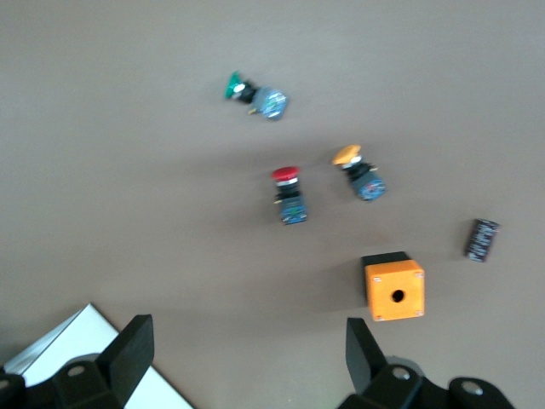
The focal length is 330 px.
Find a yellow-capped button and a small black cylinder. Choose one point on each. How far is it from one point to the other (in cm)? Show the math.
Yellow-capped button: pixel (358, 169), depth ≈ 45.9 cm
Small black cylinder: pixel (483, 239), depth ≈ 49.3 cm
Gap in the image plane ≈ 22.1 cm
Depth gap = 49.3 - 45.9 = 3.4 cm
Total distance = √(gap in the image plane² + depth gap²) = √(22.1² + 3.4²) = 22.4 cm
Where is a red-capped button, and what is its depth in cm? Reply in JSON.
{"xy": [288, 193], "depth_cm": 47.1}
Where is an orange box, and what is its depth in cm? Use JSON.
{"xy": [394, 290], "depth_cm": 47.2}
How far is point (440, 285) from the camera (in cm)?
53.8
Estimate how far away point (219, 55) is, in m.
0.44
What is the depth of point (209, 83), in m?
0.45
